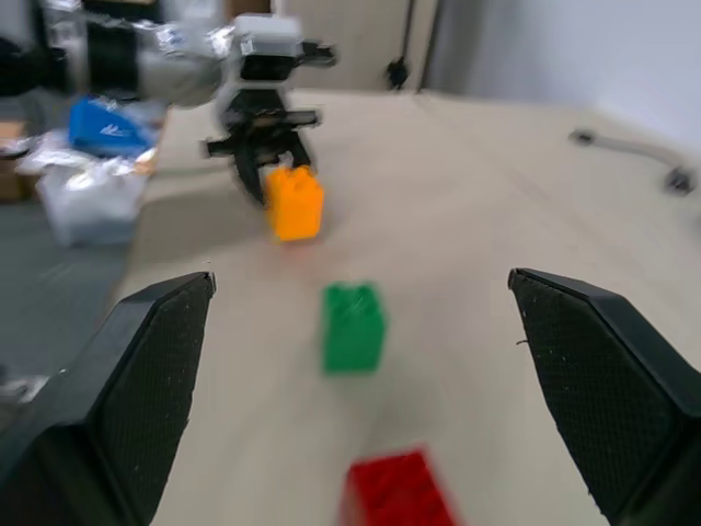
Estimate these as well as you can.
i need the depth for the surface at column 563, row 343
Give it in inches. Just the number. 3.2
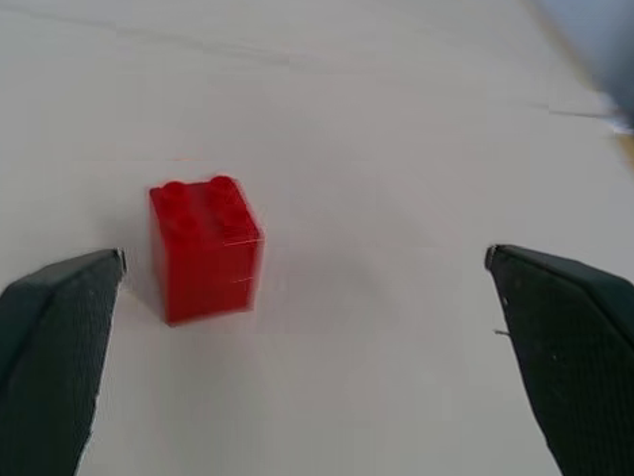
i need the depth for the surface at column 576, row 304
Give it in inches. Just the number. 3.0
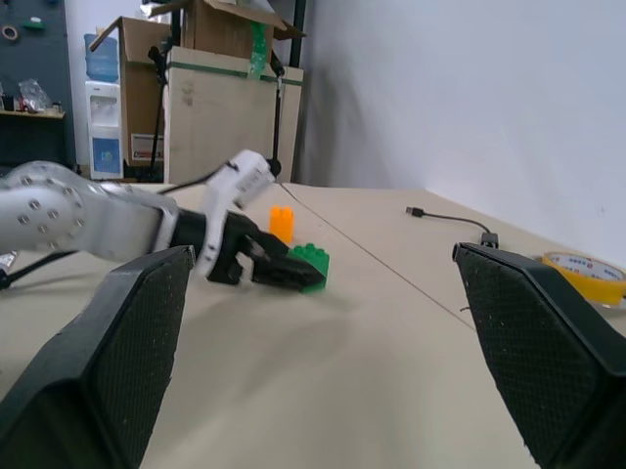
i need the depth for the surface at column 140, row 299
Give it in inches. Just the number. 2.8
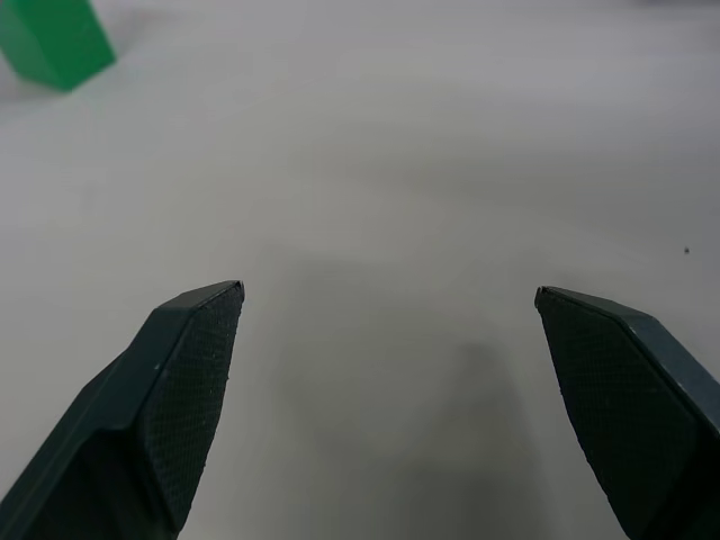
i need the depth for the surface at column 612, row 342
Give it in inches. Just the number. 2.9
